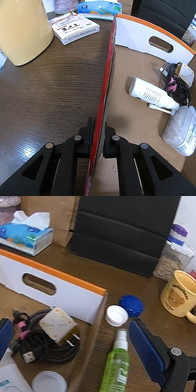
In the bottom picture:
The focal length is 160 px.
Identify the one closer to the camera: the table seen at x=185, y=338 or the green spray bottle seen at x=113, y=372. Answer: The green spray bottle is closer to the camera.
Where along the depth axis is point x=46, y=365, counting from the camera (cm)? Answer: 19.2 cm, roughly.
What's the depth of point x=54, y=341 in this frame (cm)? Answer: The camera is 19.7 cm from point x=54, y=341.
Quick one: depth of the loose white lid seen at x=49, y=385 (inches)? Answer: Estimated at 6.6 in.
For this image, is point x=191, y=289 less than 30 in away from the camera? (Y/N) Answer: Y.
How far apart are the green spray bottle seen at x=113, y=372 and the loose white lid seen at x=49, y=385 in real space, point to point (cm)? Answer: ~8.3 cm
